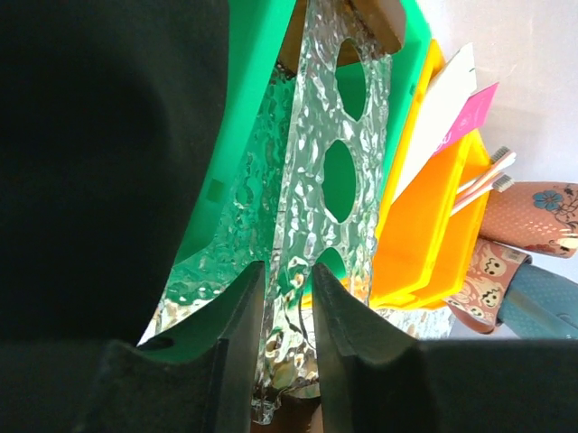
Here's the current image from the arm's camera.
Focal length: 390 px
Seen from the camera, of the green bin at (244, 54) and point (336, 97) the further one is point (336, 97).
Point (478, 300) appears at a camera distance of 41.0 cm.
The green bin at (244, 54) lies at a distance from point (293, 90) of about 2.3 cm.
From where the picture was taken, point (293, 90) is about 13.8 cm away.
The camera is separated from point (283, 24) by 12.8 cm.
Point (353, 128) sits 17.0 cm from the camera.
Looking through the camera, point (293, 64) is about 14.0 cm away.
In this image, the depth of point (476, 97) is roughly 27.1 cm.
